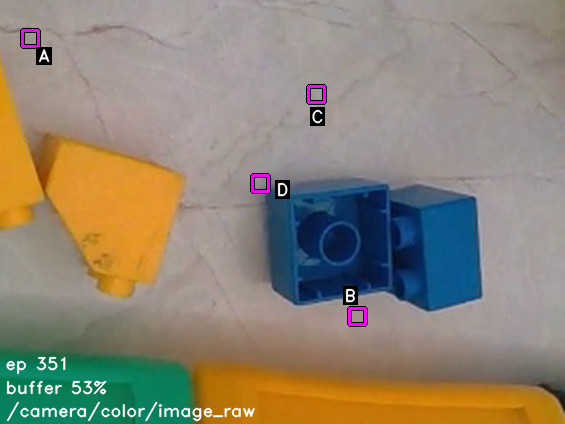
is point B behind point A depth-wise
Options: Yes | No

Yes

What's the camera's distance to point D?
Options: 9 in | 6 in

9 in

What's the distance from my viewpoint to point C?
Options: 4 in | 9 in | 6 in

9 in

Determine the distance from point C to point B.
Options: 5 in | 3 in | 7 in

3 in

